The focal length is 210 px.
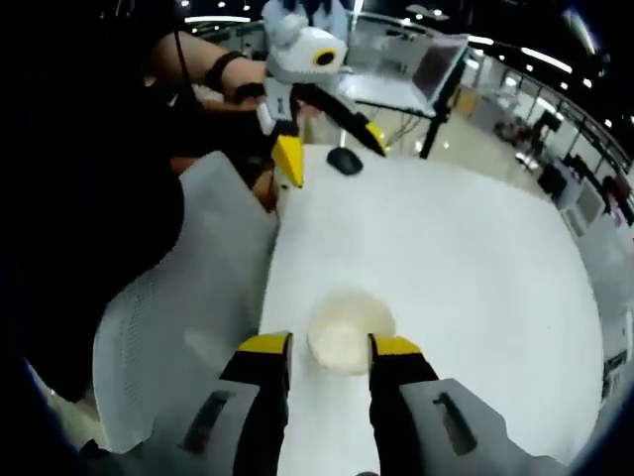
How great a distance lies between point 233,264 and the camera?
0.25 m

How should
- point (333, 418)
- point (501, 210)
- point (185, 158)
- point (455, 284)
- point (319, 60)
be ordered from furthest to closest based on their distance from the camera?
point (185, 158) > point (501, 210) > point (455, 284) > point (333, 418) > point (319, 60)

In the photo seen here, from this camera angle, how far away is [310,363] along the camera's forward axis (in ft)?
0.75

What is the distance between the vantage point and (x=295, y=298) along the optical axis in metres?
0.28

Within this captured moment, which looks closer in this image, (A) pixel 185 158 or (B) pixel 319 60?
(B) pixel 319 60

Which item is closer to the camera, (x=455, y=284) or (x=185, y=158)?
(x=455, y=284)

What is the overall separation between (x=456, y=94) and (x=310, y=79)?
17.809 ft

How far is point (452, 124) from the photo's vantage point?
3.11m

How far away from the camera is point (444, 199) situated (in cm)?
43.0

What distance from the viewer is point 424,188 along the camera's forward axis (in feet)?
1.46

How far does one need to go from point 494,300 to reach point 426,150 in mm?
552

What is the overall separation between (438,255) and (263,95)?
0.36 meters

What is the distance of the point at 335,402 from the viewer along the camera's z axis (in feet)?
0.65

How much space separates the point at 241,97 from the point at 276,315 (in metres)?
0.28

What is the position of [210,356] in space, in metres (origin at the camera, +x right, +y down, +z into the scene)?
(-0.138, 0.136, 0.192)

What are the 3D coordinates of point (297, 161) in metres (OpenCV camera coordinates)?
(-0.026, -0.070, 0.173)

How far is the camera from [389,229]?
363mm

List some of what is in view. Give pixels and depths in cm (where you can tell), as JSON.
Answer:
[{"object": "black mouse", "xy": [345, 161], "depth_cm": 44.2}, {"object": "grey mesh chair", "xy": [178, 327]}, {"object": "table", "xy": [475, 258], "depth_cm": 33.8}, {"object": "cup", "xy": [347, 330], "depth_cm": 15.8}]
